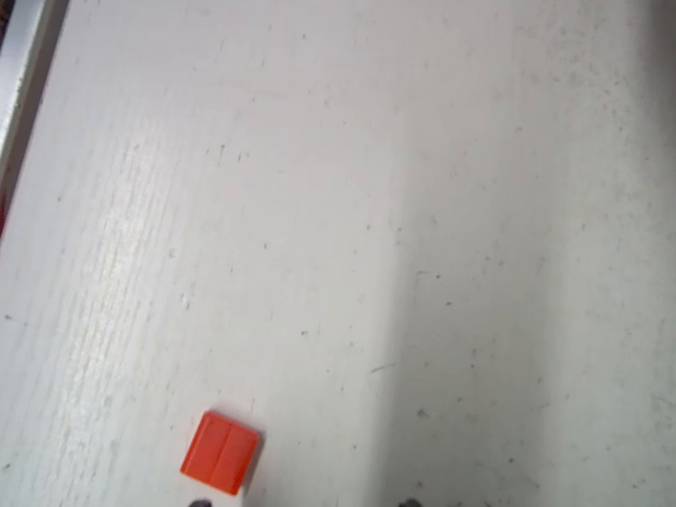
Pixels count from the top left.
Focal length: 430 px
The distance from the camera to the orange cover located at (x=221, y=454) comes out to 0.117 m.
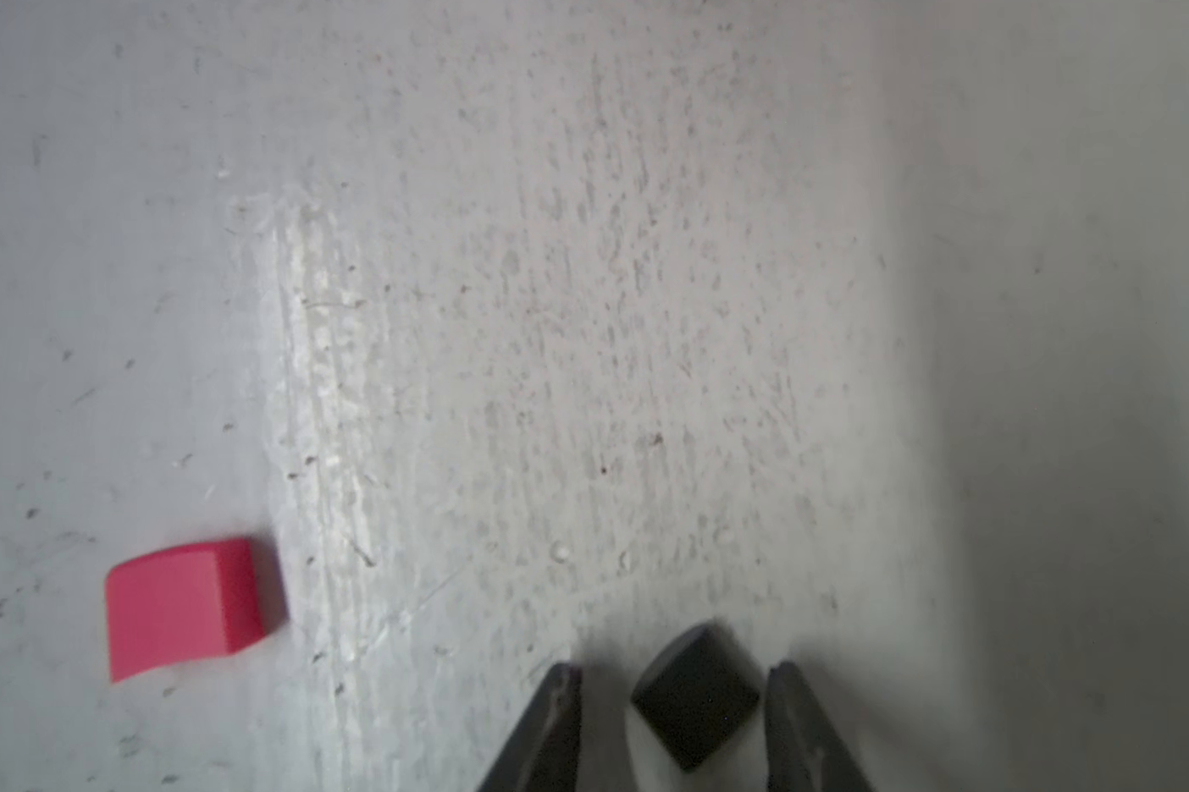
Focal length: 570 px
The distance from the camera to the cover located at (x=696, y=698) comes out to 0.095 m.
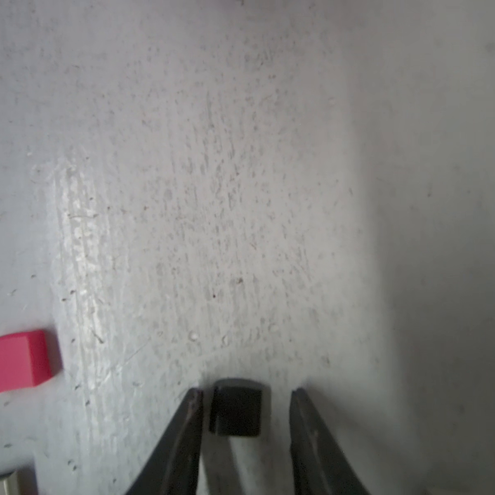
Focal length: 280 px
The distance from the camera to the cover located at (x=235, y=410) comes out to 0.093 m.
